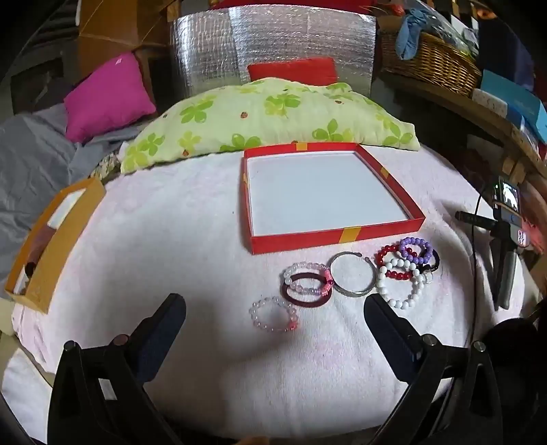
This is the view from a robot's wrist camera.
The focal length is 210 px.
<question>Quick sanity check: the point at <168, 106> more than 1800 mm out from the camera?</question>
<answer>No.</answer>
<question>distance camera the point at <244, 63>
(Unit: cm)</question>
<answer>76</answer>
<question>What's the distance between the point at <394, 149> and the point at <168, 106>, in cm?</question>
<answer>103</answer>
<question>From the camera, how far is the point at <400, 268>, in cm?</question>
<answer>24</answer>
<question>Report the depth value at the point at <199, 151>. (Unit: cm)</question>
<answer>48</answer>
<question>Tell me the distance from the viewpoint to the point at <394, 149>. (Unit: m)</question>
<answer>0.51</answer>
